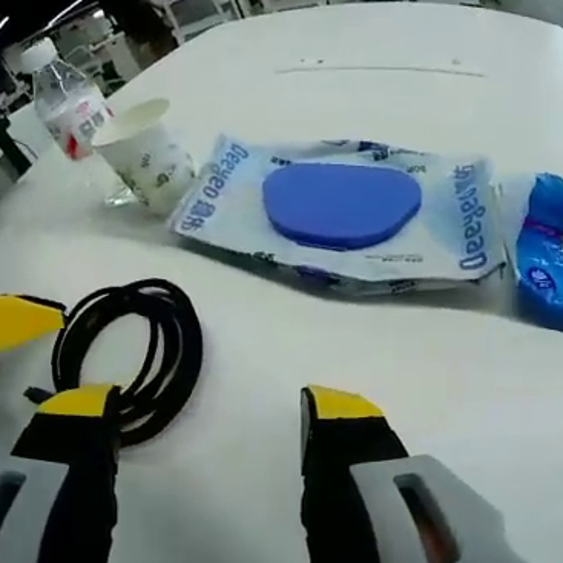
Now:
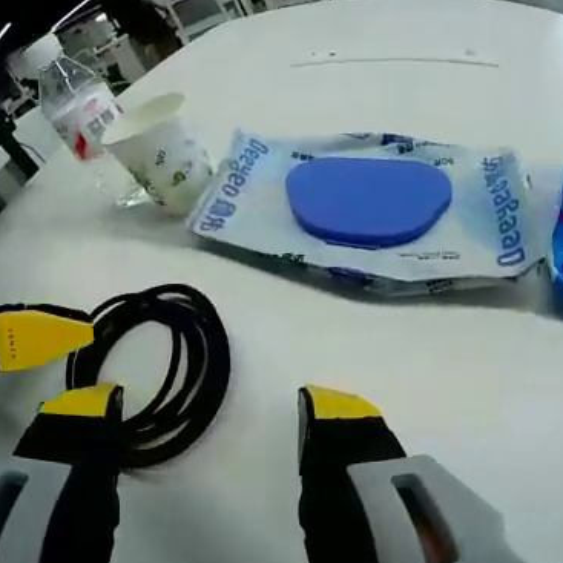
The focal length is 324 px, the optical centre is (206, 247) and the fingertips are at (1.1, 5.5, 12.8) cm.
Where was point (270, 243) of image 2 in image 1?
[245, 242]
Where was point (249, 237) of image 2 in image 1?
[226, 236]
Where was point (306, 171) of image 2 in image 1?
[283, 175]
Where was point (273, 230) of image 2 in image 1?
[249, 231]
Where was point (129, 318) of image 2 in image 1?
[112, 310]
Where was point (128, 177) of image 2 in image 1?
[115, 177]
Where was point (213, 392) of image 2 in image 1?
[186, 378]
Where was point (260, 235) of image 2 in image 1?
[236, 235]
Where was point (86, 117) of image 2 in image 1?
[78, 119]
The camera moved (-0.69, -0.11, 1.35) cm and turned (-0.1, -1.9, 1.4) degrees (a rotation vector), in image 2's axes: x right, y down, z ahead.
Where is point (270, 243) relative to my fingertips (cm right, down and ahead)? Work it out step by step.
In image 1: (245, 242)
Lens distortion: too large to triangulate
Estimated depth ≈ 18.7 cm
Right of the camera = (x - centre x) × depth / focal length = (270 - 206) × 18.7 / 324 = 3.7 cm
Down from the camera = (y - centre y) × depth / focal length = (243 - 247) × 18.7 / 324 = -0.2 cm
From the fingertips = (right, down, depth) - fingertips = (3.7, -0.2, 18.7) - (1.1, 5.5, 12.8) = (2.6, -5.7, 5.9) cm
Is that point where the fingertips would close? no
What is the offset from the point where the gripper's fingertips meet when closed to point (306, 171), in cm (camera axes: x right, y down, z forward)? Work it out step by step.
In image 1: (283, 175)
Lens distortion: too large to triangulate
Estimated depth ≈ 21.1 cm
Right of the camera ≈ 6.8 cm
Down from the camera ≈ -5.3 cm
From the fingertips = (right, down, depth) - fingertips = (6.8, -5.3, 21.1) - (1.1, 5.5, 12.8) = (5.7, -10.8, 8.3) cm
Is that point where the fingertips would close? no
